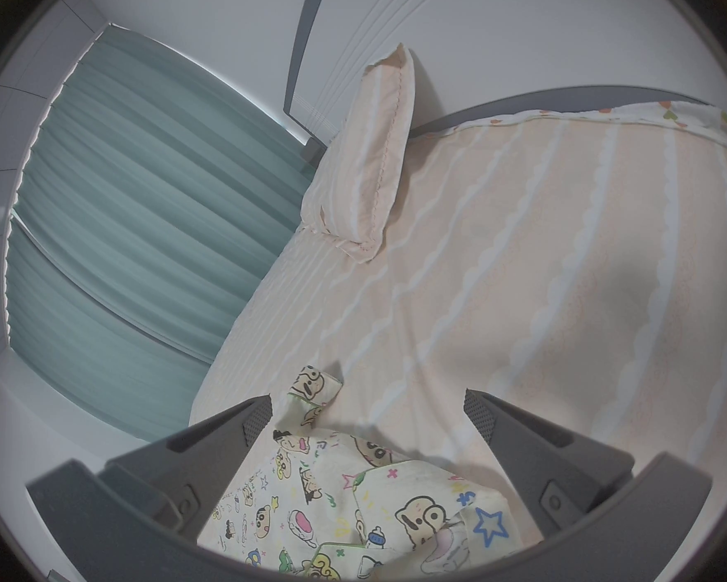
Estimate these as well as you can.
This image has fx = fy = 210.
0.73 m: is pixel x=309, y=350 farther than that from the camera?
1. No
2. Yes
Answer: 1
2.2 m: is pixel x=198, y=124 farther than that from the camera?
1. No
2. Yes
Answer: 1
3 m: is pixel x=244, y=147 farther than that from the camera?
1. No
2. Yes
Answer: 1
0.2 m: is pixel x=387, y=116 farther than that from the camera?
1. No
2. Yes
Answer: 2
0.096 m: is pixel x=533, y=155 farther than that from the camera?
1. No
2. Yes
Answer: 2
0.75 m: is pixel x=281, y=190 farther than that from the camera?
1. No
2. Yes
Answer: 2
